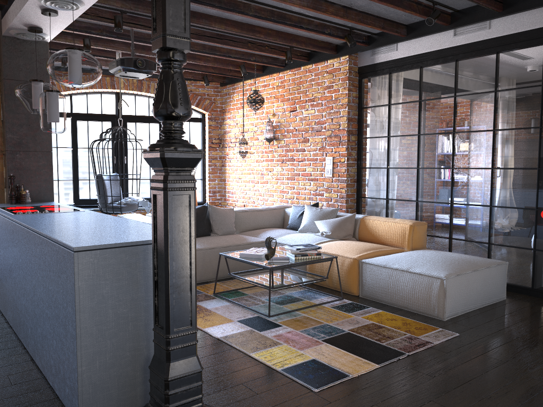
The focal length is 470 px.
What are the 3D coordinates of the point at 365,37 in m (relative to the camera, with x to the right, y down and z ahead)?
(1.08, -1.94, 5.42)

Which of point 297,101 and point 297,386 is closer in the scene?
point 297,386

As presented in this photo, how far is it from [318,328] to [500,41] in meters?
3.26

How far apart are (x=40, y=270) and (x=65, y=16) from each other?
2.30 metres

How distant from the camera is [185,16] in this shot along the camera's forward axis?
6.47 feet

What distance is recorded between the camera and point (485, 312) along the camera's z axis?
3.90 metres

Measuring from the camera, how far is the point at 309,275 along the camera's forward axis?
4337mm

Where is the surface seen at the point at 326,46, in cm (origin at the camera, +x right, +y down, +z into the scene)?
(68, -196, 575)

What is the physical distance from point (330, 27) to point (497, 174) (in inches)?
90.6

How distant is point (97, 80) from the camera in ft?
10.9

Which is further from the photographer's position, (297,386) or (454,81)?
(454,81)

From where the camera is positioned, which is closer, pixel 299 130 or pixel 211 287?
pixel 211 287

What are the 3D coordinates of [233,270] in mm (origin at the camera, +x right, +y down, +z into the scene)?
(-409, 685, 5071)

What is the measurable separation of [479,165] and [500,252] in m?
0.89

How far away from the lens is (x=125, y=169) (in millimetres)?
7908

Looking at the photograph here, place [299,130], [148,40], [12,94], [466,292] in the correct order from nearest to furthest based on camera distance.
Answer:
[466,292] → [12,94] → [148,40] → [299,130]

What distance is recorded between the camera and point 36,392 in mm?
2492

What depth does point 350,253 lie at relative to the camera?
449 cm

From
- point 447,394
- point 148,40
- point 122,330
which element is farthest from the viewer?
point 148,40

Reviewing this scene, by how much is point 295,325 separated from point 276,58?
425cm

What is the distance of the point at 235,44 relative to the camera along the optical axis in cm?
555

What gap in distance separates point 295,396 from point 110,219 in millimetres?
1680

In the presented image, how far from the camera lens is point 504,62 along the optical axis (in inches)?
177
